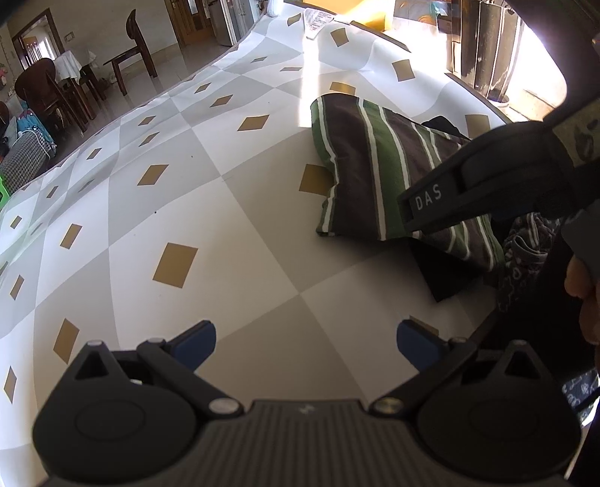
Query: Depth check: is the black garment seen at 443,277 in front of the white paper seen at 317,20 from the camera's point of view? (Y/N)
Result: Y
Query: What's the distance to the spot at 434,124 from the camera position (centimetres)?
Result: 35.7 centimetres
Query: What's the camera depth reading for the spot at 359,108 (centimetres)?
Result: 28.1 centimetres
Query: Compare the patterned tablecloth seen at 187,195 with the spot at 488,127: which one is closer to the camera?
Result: the patterned tablecloth seen at 187,195
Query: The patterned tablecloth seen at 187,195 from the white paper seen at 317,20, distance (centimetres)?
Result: 57.9 centimetres
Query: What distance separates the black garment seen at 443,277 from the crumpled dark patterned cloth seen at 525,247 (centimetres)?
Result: 12.9 centimetres
